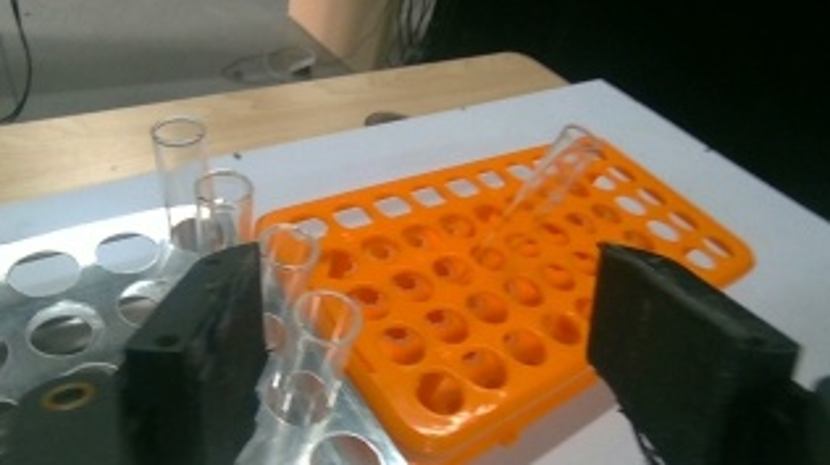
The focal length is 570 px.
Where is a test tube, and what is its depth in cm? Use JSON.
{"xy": [179, 135], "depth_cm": 16.2}
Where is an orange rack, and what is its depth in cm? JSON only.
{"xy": [468, 282], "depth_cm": 24.1}
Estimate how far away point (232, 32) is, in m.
2.022
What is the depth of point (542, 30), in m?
1.333
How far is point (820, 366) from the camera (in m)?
0.327
